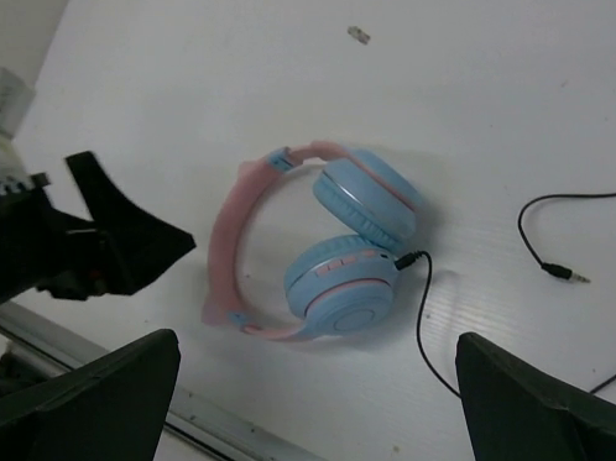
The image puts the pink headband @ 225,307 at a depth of 0.451 m.
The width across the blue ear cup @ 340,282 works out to 0.085 m.
